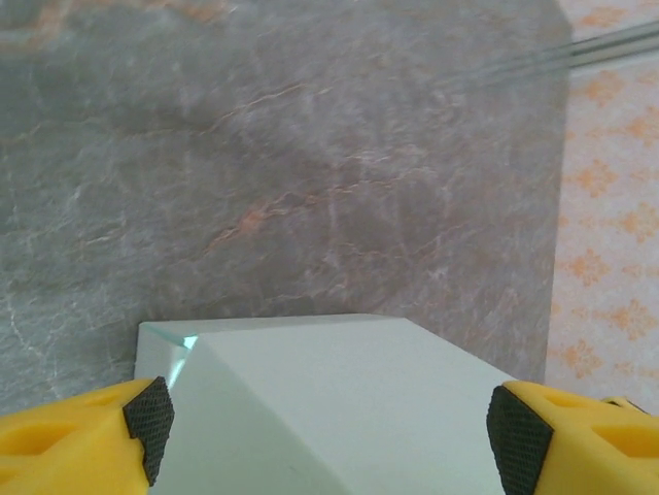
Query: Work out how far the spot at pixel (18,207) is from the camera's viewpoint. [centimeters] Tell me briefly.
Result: Roughly 14.2 cm from the viewpoint.
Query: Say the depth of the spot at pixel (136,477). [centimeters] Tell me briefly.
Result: 7.9 cm, roughly.
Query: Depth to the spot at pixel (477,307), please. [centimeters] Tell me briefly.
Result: I'd estimate 42.2 cm.
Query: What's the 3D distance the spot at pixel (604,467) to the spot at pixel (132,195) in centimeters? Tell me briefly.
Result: Looks like 17.3 cm.
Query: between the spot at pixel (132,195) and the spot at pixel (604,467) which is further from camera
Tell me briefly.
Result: The spot at pixel (132,195), by depth.
